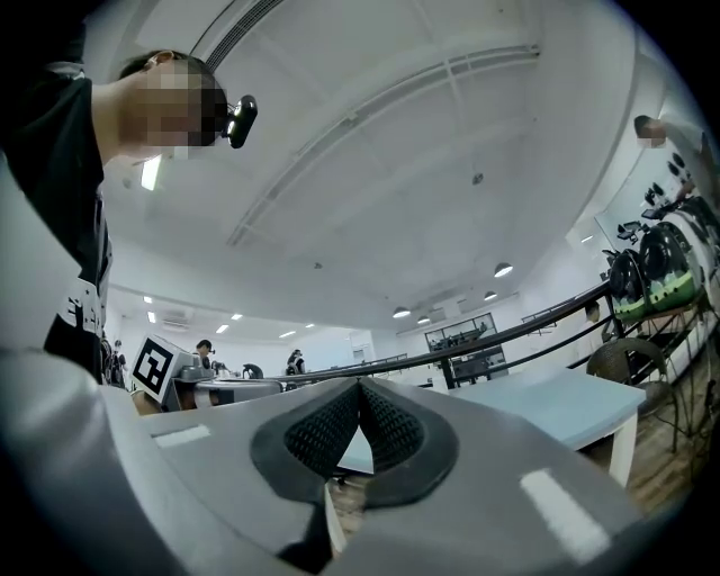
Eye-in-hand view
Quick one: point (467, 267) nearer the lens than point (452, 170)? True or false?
False
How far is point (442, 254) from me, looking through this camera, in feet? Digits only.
15.8
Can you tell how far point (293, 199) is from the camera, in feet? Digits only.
8.4
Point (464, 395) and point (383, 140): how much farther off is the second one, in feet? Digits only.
3.8
